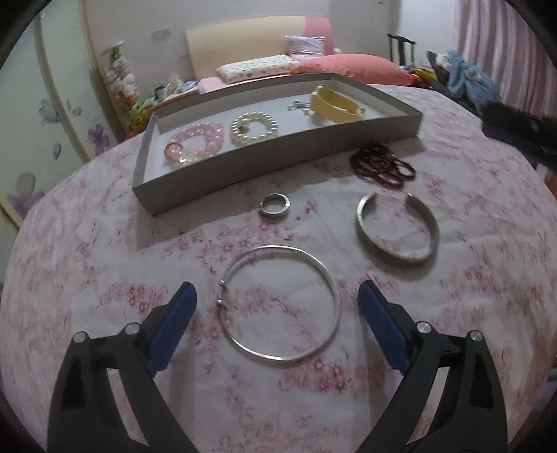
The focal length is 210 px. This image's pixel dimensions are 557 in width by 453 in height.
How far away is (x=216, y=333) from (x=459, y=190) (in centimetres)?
25.1

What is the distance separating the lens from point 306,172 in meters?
0.18

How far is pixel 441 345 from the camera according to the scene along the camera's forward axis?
0.171ft

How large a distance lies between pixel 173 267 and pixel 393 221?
0.16 m

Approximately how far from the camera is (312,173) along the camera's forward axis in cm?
18.1

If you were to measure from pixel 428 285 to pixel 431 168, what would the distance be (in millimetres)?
142

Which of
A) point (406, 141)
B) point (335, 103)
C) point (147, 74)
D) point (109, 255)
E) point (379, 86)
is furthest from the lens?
point (147, 74)

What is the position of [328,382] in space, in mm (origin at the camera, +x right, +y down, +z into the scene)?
(26, 79, 87)

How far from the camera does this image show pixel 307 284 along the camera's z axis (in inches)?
4.82

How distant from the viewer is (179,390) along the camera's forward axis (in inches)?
3.34

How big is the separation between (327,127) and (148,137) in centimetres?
21.1

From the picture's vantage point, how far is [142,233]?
15.5cm

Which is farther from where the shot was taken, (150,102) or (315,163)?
(150,102)

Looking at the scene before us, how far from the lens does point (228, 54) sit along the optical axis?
1.46 m

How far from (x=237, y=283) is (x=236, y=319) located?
0.02m

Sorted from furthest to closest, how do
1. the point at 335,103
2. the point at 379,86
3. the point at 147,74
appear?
the point at 147,74
the point at 379,86
the point at 335,103

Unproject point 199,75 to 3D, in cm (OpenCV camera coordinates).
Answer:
(-72.9, -140.5, 151.7)

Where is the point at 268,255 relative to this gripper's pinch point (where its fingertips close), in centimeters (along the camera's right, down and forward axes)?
(-0.6, -1.7, 0.5)

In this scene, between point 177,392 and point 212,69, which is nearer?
point 177,392

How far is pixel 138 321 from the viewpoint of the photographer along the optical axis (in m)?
0.11

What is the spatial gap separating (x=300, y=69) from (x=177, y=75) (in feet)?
3.96

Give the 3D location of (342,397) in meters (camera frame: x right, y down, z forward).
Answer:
(0.033, 0.087, 0.080)

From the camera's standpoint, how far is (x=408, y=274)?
0.389ft

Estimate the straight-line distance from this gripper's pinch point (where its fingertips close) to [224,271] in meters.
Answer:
0.03

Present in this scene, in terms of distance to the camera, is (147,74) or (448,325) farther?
(147,74)

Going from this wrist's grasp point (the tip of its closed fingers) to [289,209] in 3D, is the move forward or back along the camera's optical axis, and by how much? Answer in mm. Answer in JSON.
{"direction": "forward", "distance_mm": 28}

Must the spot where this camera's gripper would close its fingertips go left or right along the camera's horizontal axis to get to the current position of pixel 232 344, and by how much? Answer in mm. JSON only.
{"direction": "left", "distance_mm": 25}
